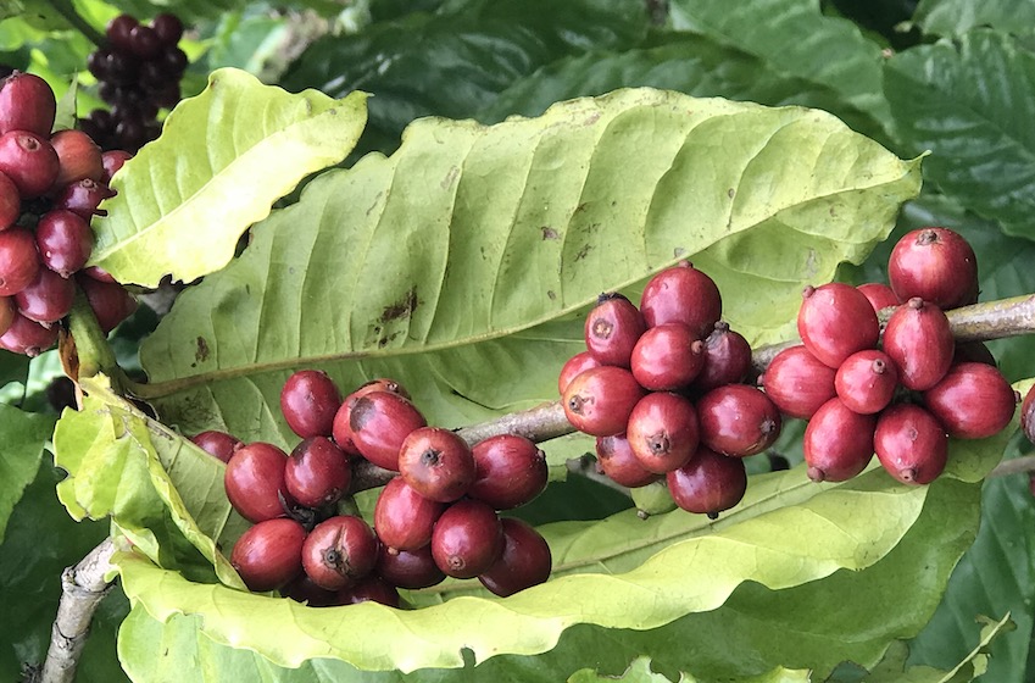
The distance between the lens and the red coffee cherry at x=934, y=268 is 23.3 centimetres.
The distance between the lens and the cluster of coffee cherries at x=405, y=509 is 23.6 centimetres.
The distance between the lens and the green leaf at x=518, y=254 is 28.5 centimetres.
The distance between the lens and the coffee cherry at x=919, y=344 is 22.3 centimetres.
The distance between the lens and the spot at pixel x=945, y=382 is 23.1 centimetres.
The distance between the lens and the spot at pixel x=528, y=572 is 24.6 centimetres.
